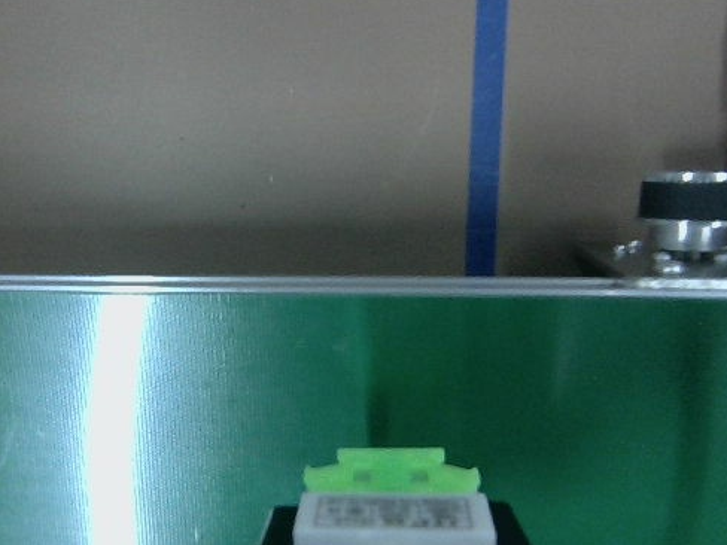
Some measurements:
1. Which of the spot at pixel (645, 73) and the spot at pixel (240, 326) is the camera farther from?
spot at pixel (645, 73)
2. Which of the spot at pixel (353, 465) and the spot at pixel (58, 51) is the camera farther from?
spot at pixel (58, 51)
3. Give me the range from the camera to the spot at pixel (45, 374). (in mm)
181
